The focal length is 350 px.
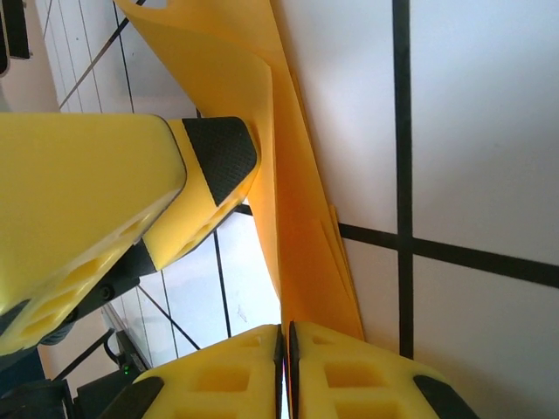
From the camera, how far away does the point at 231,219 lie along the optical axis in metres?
0.145

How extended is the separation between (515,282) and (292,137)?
61 millimetres

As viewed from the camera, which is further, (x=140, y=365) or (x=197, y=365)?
(x=140, y=365)

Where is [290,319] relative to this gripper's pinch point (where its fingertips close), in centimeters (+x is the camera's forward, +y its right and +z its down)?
(1.2, 0.1, -0.2)

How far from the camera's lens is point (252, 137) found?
103 mm

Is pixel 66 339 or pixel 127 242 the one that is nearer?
pixel 127 242

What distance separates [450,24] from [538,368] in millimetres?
64

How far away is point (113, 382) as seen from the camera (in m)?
0.379

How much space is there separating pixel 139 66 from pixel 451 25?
183 mm

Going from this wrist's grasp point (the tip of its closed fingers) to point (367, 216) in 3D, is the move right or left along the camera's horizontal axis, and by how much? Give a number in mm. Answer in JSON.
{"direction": "right", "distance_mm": 20}

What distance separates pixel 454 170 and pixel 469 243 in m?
0.014

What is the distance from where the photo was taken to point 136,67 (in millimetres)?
202

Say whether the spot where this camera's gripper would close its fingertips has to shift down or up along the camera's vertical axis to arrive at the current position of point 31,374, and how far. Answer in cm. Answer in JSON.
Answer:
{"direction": "down", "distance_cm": 24.9}

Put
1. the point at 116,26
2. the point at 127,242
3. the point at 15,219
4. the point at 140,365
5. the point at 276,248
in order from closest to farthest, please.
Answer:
the point at 15,219 → the point at 127,242 → the point at 276,248 → the point at 116,26 → the point at 140,365

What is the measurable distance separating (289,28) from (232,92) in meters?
0.026

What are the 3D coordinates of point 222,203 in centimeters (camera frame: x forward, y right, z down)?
(10.8, -1.8, -0.3)

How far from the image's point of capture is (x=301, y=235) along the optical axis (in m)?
0.098

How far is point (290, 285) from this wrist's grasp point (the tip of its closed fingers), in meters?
0.017

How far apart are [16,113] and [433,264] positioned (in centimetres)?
8.2

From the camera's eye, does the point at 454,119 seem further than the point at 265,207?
No

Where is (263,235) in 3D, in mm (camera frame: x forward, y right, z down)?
(118, -5, 8)

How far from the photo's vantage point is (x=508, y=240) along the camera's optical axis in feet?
0.199

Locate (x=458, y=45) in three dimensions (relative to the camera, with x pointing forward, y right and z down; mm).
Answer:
(60, 32, -30)

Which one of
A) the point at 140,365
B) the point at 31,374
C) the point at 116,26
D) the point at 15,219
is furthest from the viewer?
the point at 31,374

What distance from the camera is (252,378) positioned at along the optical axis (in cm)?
6.4

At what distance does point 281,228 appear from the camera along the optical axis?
103 mm

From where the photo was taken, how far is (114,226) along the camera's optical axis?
61 mm
